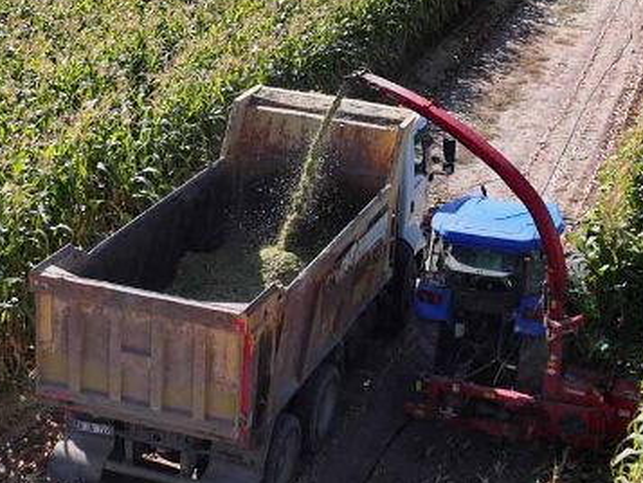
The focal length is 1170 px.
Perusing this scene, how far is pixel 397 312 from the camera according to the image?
39.1 ft

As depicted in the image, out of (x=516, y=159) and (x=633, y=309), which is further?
(x=516, y=159)

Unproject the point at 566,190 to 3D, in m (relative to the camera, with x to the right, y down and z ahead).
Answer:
(3.38, -0.71, 15.93)

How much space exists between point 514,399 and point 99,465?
342cm

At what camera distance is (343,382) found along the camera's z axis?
1112cm

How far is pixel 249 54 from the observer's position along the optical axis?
49.9 feet

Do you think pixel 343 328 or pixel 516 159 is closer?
pixel 343 328

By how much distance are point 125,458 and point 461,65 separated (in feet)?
44.9

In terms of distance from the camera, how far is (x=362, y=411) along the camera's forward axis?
10908 mm

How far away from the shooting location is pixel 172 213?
10.6 m

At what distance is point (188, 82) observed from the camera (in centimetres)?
1394

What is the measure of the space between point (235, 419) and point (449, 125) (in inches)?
131

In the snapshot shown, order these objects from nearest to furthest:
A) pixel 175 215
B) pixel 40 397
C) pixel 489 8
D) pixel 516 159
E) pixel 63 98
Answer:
pixel 40 397
pixel 175 215
pixel 63 98
pixel 516 159
pixel 489 8

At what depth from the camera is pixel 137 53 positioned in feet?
49.4

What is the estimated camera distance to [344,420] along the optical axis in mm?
10748

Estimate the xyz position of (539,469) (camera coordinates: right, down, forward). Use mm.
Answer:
(1882, 1954, 10104)

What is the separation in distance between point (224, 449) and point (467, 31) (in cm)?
1563

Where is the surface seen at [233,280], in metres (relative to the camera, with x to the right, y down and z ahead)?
(-0.80, 0.34, 10.71)

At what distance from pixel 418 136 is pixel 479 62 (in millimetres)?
10681

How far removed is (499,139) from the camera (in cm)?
1772

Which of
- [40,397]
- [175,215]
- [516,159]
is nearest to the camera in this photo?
[40,397]

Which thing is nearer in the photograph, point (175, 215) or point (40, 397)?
point (40, 397)

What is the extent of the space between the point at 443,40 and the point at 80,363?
15037 mm
